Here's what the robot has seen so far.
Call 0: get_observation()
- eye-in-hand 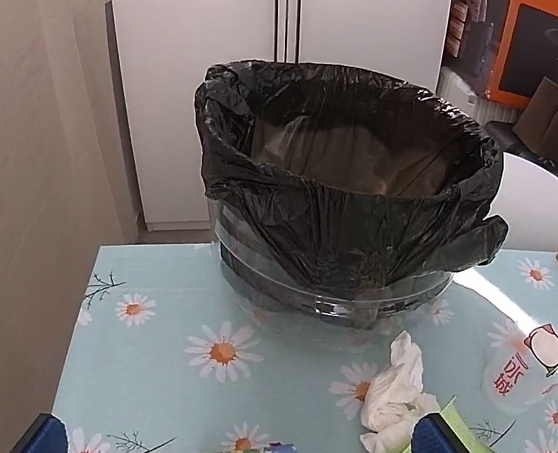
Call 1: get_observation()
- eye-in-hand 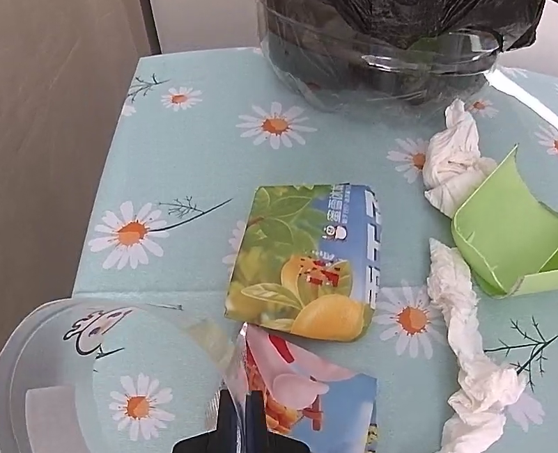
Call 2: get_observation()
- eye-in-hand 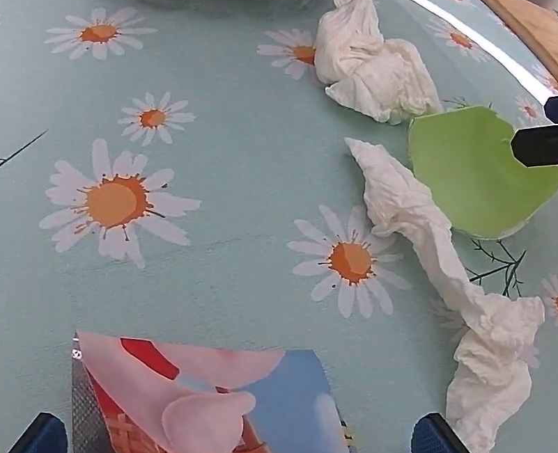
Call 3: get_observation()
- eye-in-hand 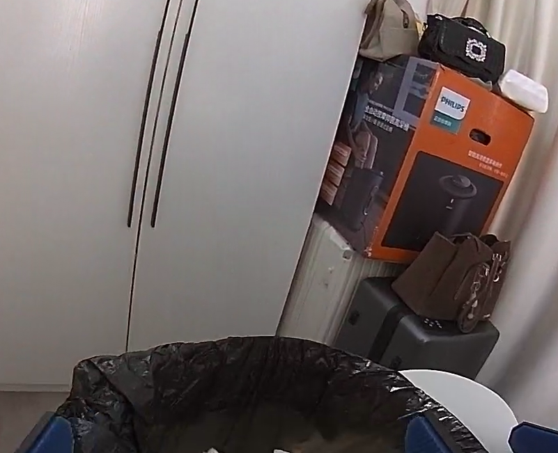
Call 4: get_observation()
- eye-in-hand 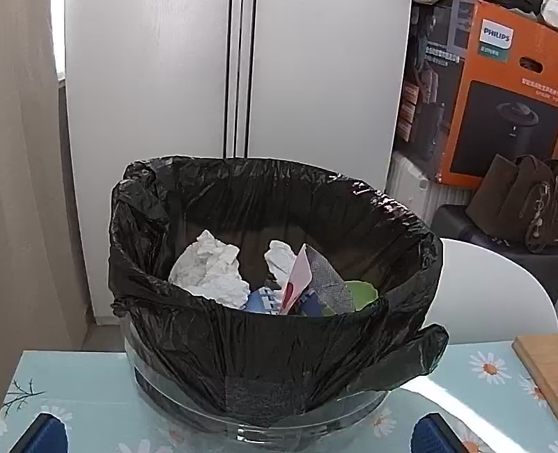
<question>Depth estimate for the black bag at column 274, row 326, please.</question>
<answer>20.8 cm</answer>
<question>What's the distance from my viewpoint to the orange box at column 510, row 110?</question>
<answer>103.2 cm</answer>
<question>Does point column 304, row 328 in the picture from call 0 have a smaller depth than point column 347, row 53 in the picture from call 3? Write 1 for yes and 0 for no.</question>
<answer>1</answer>
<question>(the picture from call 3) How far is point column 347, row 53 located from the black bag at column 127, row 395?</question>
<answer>112.1 cm</answer>
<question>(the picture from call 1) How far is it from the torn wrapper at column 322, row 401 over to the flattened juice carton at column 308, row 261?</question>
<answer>8.1 cm</answer>
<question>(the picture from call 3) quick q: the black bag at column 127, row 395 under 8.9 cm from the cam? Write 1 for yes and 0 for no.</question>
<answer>0</answer>
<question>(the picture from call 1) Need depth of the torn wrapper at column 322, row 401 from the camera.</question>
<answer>21.2 cm</answer>
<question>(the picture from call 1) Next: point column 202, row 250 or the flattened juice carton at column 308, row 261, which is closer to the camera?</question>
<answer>The flattened juice carton at column 308, row 261</answer>
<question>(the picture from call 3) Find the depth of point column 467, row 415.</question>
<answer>48.9 cm</answer>
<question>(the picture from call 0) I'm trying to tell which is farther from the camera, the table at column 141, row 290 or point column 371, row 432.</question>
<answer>The table at column 141, row 290</answer>
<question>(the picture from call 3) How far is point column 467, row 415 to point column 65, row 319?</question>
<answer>106.7 cm</answer>
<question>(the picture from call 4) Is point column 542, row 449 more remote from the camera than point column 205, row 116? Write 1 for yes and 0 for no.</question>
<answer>0</answer>
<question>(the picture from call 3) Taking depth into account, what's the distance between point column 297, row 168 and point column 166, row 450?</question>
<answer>101.7 cm</answer>
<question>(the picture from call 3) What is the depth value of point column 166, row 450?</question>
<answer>24.5 cm</answer>
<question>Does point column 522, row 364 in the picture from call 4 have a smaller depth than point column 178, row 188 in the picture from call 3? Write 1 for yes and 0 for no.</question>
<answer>1</answer>
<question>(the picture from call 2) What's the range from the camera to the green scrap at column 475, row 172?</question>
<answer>20.6 cm</answer>
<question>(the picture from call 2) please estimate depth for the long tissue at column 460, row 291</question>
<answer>15.1 cm</answer>
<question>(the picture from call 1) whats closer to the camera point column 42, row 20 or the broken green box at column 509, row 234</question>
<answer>The broken green box at column 509, row 234</answer>
